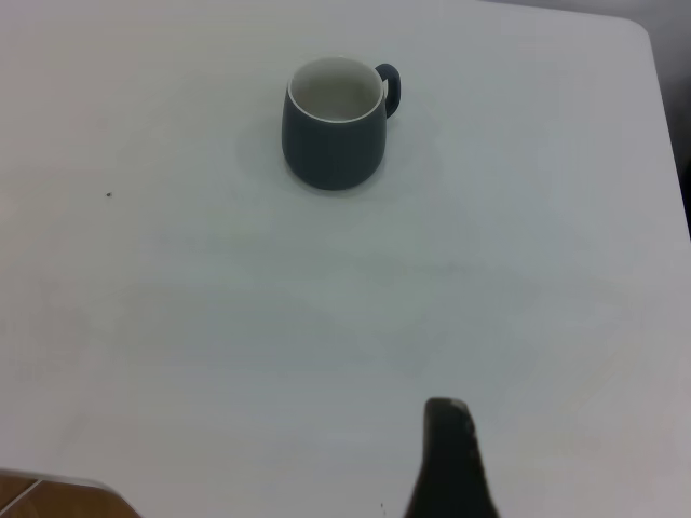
nearer of the spot at <66, 423> and the spot at <649, 54>: spot at <66, 423>
the spot at <652, 226> z-depth (cm): 58
farther from viewpoint the spot at <56, 416> vs the spot at <554, 218>: spot at <554, 218>
more remote of the spot at <156, 418> and the spot at <648, 201>: spot at <648, 201>
Distance (the spot at <156, 418>, the spot at <652, 226>) (cm): 45
real distance the spot at <56, 416> to the spot at <649, 54> (cm): 67
